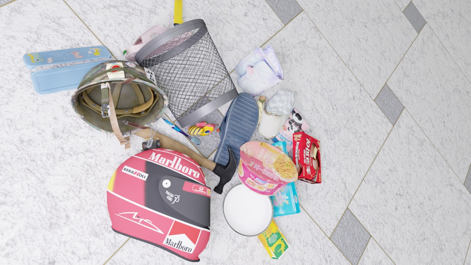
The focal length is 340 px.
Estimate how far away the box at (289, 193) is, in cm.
109.7
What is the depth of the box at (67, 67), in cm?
87.7
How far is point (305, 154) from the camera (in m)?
1.135
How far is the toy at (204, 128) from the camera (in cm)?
99.1
